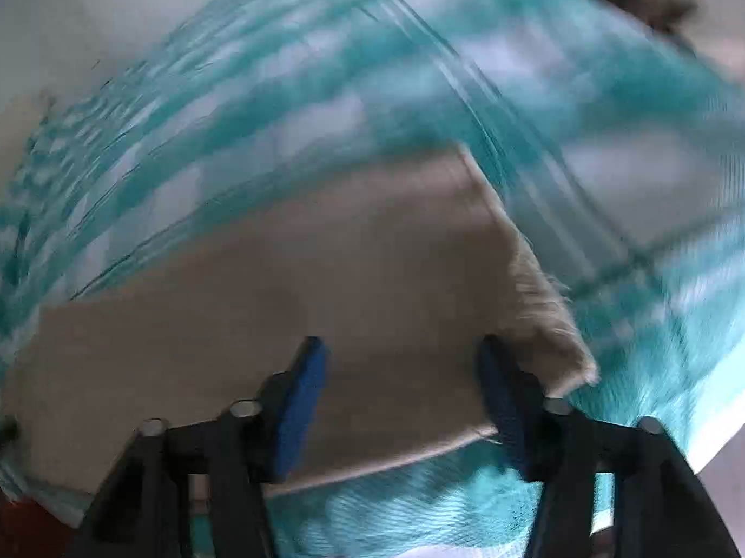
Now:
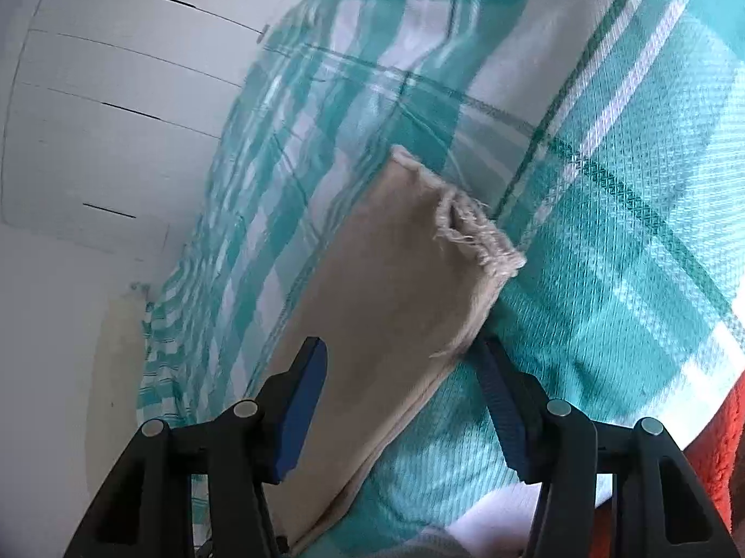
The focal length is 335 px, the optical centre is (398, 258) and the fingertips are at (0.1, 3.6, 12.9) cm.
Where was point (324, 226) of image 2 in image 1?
[291, 157]
